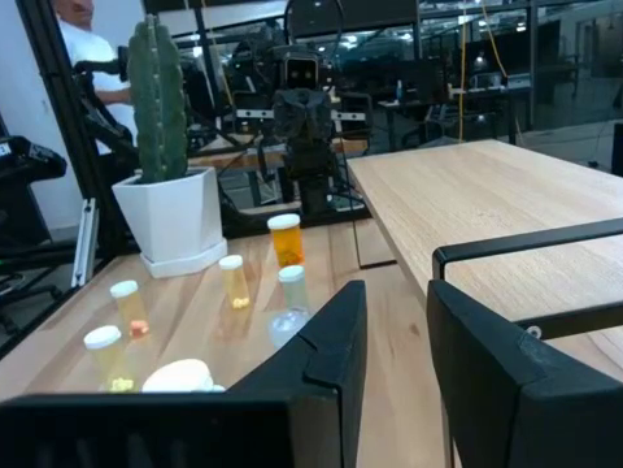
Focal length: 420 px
Q: Along the direction of approach, how far does the cap at [105, 336] lie ahead of the tips, in cm?
A: 21.2 cm
Q: pointing at the cap at [105, 336]: required horizontal and vertical move
(in cm)
A: 23.6 cm to the left; 15.6 cm down
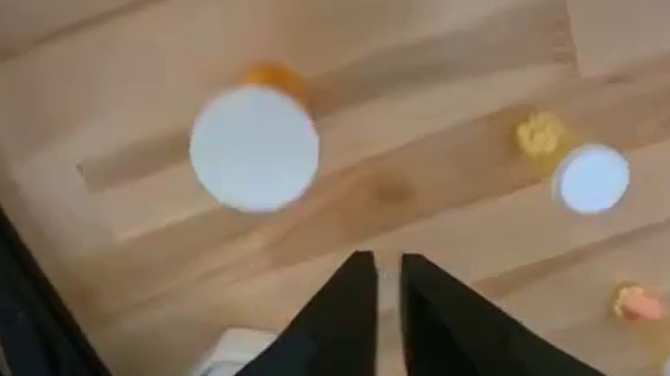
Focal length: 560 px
Q: Along the direction of approach, how far does the cap at [253, 137] lie ahead of the tips, in cm?
A: 9.4 cm
Q: pointing at the cap at [253, 137]: required horizontal and vertical move
(in cm)
A: 4.0 cm to the left; 0.1 cm up
